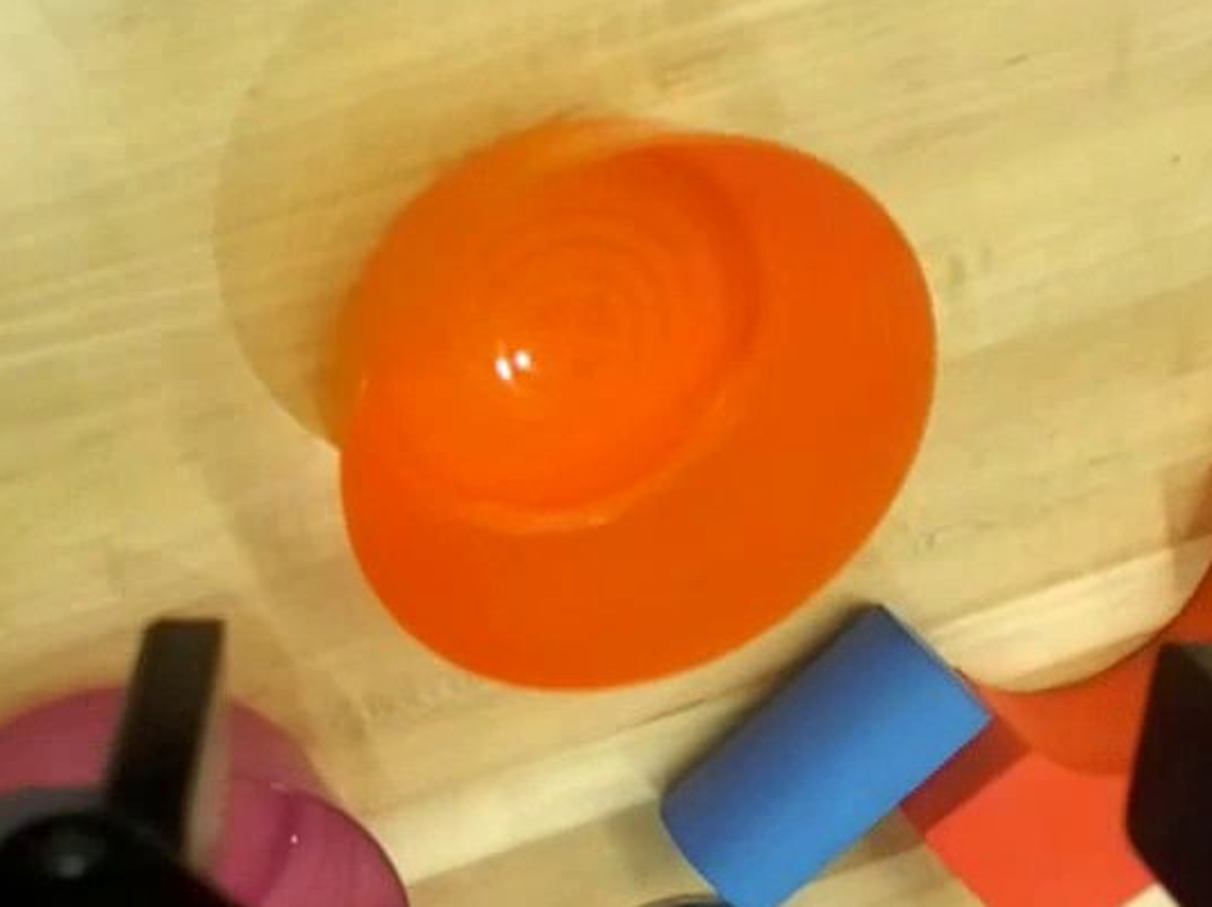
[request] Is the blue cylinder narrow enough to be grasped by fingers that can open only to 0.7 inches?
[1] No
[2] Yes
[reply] [1]
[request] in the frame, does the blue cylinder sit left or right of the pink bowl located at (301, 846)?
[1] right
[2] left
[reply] [1]
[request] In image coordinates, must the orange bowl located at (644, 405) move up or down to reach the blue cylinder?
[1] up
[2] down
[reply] [2]
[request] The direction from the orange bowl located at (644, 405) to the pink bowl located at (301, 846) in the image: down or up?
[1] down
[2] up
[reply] [1]
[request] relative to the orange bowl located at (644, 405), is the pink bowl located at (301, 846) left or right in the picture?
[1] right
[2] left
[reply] [2]
